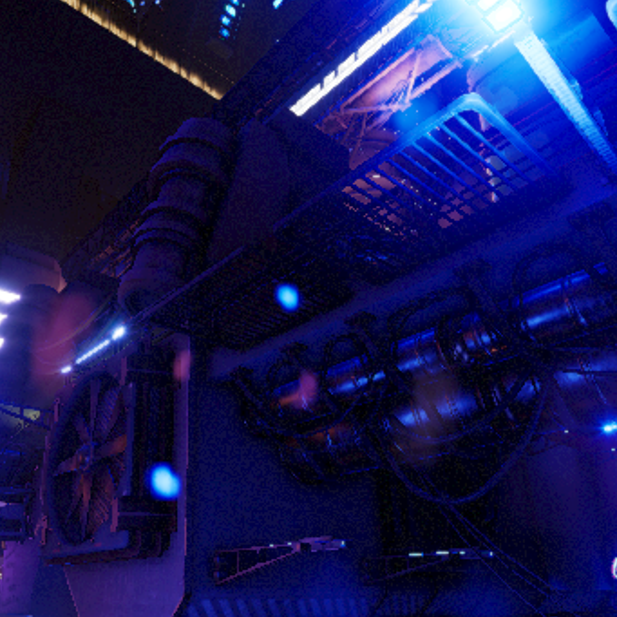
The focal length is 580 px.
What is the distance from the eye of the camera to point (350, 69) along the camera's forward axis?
42.7 metres

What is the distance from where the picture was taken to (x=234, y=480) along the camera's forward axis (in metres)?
11.4

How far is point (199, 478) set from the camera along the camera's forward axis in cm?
1080

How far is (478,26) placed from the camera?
37.9 m

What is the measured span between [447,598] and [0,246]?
2178 inches

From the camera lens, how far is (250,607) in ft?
35.6

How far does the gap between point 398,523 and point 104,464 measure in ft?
28.8

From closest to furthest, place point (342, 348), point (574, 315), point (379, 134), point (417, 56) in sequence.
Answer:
point (574, 315)
point (342, 348)
point (417, 56)
point (379, 134)

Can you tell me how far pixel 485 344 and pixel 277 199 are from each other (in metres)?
16.0

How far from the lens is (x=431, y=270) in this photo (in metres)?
8.68

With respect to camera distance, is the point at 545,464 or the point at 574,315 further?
the point at 545,464

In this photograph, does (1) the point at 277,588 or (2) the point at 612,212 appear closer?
(2) the point at 612,212

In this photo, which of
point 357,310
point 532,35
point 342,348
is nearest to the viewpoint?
point 532,35

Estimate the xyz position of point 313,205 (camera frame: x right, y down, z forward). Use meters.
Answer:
(0.02, -1.22, 7.40)

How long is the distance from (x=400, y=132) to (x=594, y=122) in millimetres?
44643

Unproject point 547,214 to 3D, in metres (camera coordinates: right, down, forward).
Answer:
(2.86, -1.09, 7.74)

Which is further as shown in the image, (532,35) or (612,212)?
(612,212)

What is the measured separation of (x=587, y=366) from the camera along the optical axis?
8.91 meters

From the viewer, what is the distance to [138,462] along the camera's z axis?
34.3ft

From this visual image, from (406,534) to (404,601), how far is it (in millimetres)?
2278

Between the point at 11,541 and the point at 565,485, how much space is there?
2690 centimetres

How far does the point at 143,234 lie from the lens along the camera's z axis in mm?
19801

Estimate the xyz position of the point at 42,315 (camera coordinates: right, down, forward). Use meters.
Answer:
(-15.58, 0.47, 32.21)
